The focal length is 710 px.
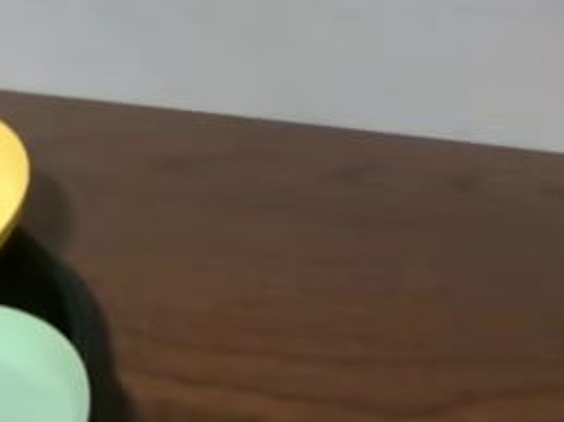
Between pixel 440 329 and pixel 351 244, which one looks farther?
pixel 351 244

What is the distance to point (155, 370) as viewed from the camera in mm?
342

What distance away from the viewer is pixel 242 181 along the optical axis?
0.515m

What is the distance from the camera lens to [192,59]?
0.608 metres

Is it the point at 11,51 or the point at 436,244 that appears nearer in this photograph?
the point at 436,244

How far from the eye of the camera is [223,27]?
59.1 cm

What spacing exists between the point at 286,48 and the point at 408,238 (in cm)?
21.6

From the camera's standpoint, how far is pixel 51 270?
379 mm

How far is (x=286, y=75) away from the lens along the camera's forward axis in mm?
605

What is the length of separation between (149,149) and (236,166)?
0.232ft

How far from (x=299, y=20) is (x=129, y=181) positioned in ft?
0.647

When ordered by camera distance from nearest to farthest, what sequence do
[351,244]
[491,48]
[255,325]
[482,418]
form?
[482,418] < [255,325] < [351,244] < [491,48]

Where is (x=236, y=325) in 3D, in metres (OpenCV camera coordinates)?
(-0.023, 0.060, 0.374)

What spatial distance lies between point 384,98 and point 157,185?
0.717 feet

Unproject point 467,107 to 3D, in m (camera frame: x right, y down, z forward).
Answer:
(0.161, -0.089, 0.602)

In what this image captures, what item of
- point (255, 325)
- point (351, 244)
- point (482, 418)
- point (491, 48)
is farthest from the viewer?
point (491, 48)

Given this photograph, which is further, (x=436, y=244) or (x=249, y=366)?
(x=436, y=244)

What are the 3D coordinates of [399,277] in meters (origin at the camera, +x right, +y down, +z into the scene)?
(0.072, 0.040, 0.422)

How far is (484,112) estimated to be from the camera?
1.972ft

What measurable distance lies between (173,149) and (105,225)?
0.120m

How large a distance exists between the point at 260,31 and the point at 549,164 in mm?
267

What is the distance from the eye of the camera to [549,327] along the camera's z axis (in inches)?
15.29

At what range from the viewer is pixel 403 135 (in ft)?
2.006
